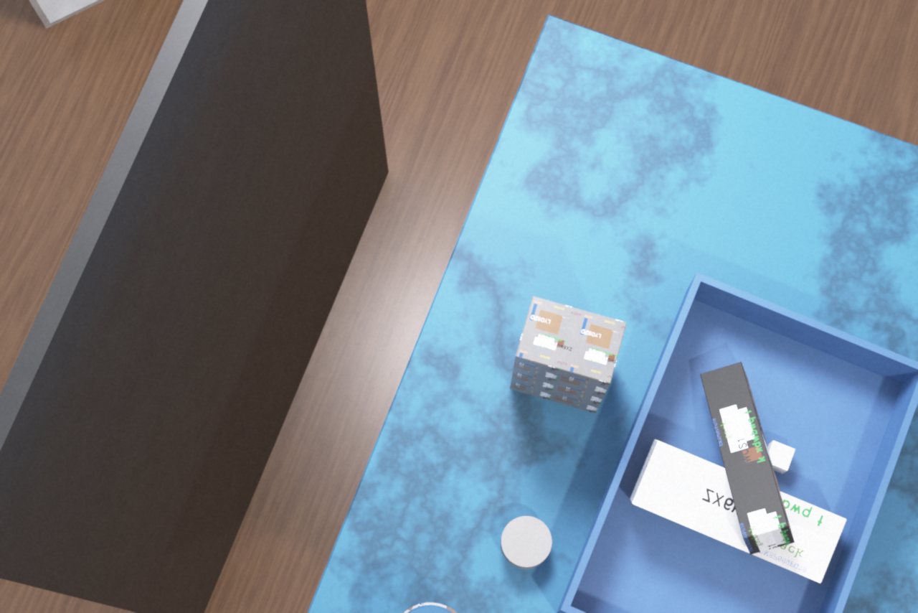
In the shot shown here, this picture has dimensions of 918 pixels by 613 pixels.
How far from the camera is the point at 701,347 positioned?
1695 millimetres

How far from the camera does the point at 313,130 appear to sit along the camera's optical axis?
1960mm

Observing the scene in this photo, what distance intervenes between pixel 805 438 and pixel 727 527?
0.527 ft

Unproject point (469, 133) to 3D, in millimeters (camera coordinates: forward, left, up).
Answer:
(2651, -18, 294)

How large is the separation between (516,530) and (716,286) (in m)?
0.331

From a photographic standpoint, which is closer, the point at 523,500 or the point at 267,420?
the point at 523,500

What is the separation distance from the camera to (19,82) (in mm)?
2672

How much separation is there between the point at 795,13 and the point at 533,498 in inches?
53.67

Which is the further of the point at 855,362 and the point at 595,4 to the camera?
the point at 595,4

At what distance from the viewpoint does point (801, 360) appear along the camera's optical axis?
1691 mm

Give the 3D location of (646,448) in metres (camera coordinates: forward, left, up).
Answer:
(1.668, -0.201, -0.152)

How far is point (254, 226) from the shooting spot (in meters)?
1.844

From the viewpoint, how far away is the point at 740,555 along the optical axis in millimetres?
1640

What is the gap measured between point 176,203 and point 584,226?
0.474 meters

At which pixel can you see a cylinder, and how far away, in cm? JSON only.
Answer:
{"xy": [526, 542], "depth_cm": 161.7}

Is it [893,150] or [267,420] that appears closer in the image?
[893,150]

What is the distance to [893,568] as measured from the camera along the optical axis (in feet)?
5.381

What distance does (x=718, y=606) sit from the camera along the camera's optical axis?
5.340 ft
